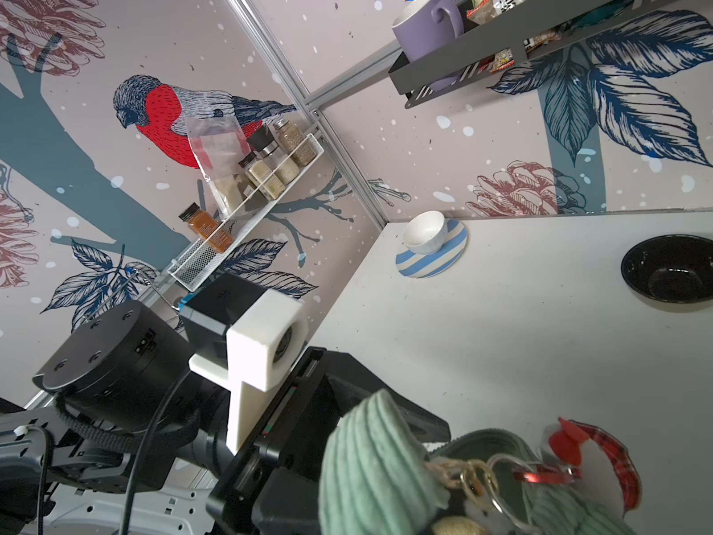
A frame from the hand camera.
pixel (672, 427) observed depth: 33.7 cm
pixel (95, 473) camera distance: 22.4 cm
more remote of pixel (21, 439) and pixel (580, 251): Pixel (580, 251)
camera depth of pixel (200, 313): 12.9 cm
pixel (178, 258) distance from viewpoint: 67.1 cm
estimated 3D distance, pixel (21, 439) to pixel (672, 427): 64.9 cm
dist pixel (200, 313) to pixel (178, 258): 62.9 cm
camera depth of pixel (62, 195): 58.3 cm
